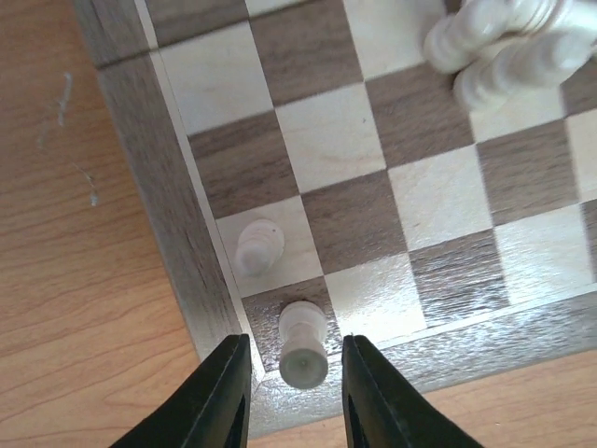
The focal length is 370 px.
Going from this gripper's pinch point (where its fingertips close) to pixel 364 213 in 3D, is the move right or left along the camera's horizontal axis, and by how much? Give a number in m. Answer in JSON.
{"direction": "right", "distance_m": 0.023}

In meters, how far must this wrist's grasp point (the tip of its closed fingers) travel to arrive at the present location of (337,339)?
0.04

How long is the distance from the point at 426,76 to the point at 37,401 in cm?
21.1

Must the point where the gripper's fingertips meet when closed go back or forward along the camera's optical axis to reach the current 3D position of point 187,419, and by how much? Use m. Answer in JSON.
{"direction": "back", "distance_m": 0.040}

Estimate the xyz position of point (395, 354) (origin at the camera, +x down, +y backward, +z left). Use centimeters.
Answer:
(4.7, -13.3, -3.7)

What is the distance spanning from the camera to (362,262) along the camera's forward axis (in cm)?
12.8

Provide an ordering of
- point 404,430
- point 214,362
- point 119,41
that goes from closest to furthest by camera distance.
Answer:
point 404,430 < point 214,362 < point 119,41

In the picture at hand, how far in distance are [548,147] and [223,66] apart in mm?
112

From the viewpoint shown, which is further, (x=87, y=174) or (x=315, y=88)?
(x=87, y=174)

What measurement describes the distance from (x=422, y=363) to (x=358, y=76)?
104 mm

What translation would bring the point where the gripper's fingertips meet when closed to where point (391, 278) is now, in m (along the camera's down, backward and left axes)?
(-0.016, -0.034, -0.033)

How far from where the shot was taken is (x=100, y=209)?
0.15m

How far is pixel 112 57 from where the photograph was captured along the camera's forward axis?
0.12m

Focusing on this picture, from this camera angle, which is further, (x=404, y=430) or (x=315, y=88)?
(x=315, y=88)

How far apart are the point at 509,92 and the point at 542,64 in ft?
0.05

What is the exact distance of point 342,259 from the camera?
0.13m

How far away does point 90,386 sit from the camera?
0.536ft

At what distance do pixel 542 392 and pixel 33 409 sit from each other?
230 mm

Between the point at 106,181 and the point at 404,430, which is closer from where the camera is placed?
the point at 404,430

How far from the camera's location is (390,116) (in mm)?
120

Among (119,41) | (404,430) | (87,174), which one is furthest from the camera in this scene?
(87,174)

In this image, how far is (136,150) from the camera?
12.3cm

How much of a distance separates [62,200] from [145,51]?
0.07m

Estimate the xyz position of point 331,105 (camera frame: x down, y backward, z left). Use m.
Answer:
(-0.040, -0.120, -0.012)

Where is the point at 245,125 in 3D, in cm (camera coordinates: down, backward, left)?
(-3.3, -12.1, 1.6)

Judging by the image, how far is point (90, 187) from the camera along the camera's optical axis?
0.15m

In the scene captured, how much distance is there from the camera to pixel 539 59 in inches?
3.22
